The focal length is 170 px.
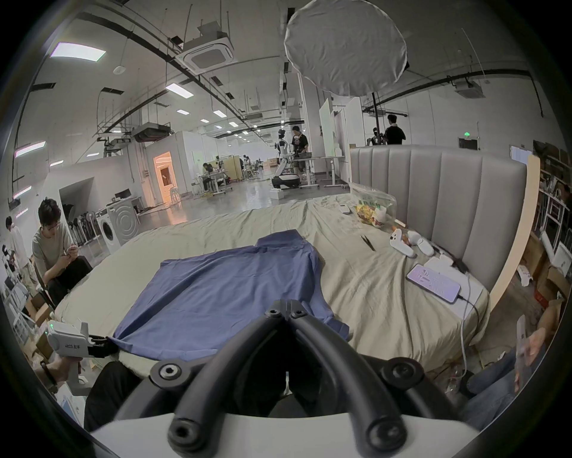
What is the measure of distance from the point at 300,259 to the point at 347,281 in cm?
17.6

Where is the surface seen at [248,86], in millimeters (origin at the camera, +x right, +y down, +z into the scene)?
(-1789, -6745, 5974)

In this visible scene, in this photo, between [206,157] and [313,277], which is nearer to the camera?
[313,277]

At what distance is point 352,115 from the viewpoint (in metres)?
2.50

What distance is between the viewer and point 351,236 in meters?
0.65

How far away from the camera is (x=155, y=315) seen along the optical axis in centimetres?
36.2

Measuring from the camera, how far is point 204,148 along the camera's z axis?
662.5 centimetres

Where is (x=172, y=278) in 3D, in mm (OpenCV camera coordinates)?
(-434, 186, 536)

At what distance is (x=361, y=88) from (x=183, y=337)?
5.300 feet

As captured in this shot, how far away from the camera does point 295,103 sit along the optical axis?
241.23 inches

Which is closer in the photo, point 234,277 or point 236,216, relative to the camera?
point 234,277

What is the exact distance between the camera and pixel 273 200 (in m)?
3.45

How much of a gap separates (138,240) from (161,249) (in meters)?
0.53

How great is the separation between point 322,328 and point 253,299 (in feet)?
1.28

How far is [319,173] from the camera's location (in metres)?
5.62

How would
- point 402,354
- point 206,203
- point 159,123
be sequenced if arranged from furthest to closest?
point 159,123
point 206,203
point 402,354

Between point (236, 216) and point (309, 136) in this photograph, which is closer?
point (236, 216)

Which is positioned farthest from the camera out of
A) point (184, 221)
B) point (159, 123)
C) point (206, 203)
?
point (159, 123)

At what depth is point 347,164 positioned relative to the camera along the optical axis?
3538 millimetres

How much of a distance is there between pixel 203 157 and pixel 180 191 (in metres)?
1.89

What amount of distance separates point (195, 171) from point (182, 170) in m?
0.62

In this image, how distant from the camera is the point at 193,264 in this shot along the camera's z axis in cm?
61.5

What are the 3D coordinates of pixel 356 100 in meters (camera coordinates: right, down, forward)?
(1.160, -2.133, 2.122)
